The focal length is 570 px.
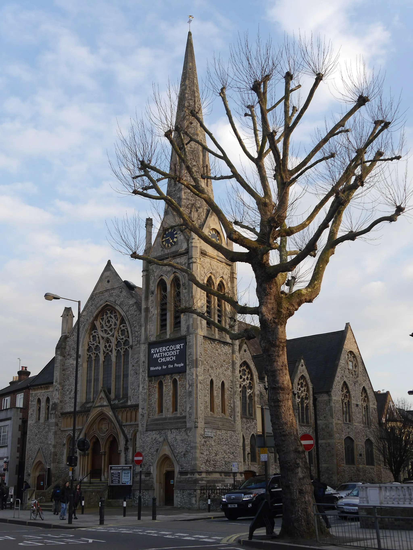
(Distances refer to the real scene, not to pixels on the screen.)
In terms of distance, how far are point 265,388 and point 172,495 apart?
9073mm

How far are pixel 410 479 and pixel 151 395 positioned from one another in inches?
862

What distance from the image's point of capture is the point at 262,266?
1415cm

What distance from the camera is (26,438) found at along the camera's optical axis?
3834 cm

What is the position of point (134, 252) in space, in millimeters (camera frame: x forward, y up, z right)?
(18641, 729, -2362)

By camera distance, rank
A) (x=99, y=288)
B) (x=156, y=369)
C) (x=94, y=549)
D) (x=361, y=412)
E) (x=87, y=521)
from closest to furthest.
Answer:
(x=94, y=549) → (x=87, y=521) → (x=156, y=369) → (x=99, y=288) → (x=361, y=412)

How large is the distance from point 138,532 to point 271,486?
665cm

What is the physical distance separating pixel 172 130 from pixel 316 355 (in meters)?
30.4

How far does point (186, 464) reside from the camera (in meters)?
27.4

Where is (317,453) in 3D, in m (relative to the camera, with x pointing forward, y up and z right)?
(38.62, -12.15, 7.54)

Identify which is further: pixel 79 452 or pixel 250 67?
pixel 79 452

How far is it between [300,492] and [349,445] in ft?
97.4

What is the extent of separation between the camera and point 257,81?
1510 centimetres

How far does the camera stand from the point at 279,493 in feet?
67.8

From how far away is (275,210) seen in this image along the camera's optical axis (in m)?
14.2

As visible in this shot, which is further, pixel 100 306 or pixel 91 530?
pixel 100 306

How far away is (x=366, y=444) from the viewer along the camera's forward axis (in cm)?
4209

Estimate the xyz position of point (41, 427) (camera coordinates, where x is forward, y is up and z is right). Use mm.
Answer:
(36719, -9880, -10656)

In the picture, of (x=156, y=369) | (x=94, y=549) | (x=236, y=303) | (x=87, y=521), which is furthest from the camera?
(x=156, y=369)

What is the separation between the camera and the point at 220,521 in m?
20.1

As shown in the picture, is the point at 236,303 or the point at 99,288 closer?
the point at 236,303

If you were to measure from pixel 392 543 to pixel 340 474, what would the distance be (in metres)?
28.8

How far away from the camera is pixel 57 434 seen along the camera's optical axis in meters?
34.8
